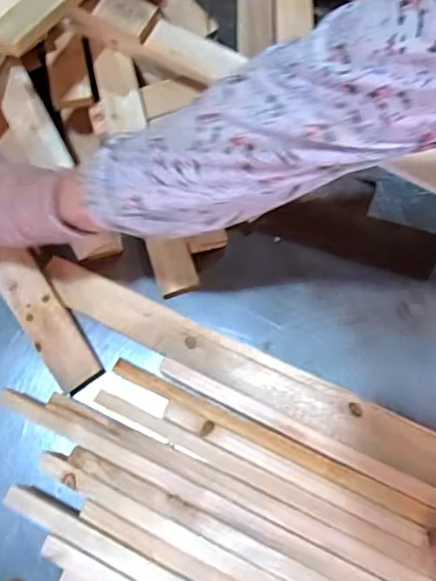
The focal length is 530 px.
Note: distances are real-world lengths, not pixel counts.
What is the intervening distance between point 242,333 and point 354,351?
0.353 feet

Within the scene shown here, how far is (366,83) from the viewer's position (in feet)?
0.820

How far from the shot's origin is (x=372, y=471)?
1.466ft

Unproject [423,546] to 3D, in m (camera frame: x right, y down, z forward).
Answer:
(0.154, 0.187, 0.429)

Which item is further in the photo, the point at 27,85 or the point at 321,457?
the point at 27,85

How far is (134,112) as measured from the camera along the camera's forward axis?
528mm

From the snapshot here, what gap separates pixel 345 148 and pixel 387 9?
0.081 m

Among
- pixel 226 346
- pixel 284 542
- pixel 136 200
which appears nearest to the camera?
pixel 136 200

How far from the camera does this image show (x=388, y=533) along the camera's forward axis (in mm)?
435

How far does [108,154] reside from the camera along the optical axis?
1.251ft

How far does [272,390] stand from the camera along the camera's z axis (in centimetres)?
48.5

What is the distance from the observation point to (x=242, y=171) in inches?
12.94

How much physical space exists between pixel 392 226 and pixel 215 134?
0.281 metres

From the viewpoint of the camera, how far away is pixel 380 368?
515 millimetres

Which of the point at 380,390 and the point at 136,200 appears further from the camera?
the point at 380,390

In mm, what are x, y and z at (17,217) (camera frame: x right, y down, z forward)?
(-156, -59, 417)

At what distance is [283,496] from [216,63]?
0.389 meters

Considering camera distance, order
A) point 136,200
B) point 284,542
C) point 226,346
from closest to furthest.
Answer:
point 136,200 < point 284,542 < point 226,346

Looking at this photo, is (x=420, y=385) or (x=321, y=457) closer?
(x=321, y=457)

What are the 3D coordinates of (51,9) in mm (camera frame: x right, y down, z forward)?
(-151, -254, 452)

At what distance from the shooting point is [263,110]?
0.998ft

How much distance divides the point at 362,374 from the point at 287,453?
0.371 feet

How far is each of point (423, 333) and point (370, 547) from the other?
0.617 ft
